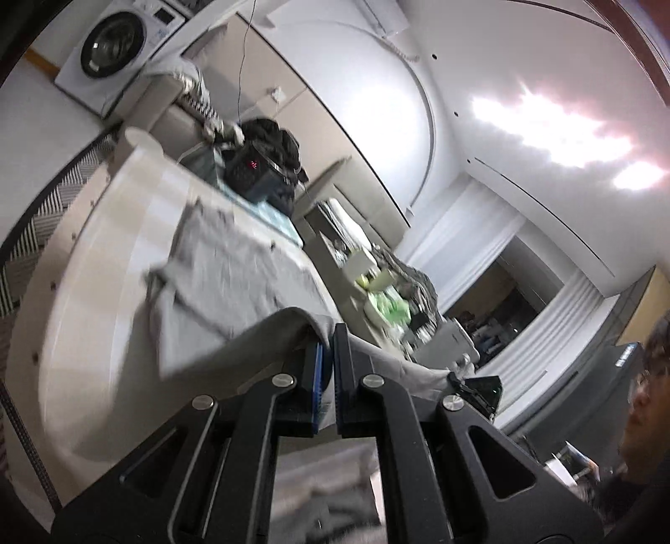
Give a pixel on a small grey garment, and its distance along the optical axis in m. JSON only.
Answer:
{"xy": [235, 276], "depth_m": 0.455}

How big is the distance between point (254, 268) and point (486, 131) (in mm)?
3789

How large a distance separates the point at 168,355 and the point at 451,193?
4.785 meters

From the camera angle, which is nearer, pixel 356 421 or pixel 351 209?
pixel 356 421

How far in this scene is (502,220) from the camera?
3499 mm

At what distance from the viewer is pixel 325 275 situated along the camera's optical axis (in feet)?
3.902

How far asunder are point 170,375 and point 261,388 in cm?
22.6

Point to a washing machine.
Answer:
(113,46)

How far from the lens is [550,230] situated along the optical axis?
290.9 centimetres

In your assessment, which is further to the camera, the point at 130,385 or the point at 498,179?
the point at 498,179

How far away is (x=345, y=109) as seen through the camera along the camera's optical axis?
8.486ft

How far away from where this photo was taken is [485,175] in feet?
11.704

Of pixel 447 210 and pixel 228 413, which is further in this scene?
pixel 447 210

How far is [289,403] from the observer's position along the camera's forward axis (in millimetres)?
71

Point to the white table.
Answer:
[96,260]

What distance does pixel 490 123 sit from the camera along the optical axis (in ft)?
8.555

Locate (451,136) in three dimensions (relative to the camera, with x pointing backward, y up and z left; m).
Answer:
(-3.491, 2.095, -1.989)

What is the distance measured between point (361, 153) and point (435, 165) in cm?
151.8

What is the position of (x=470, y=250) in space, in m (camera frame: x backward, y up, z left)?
(-3.669, 0.232, -2.257)

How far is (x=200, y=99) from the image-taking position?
4.931ft
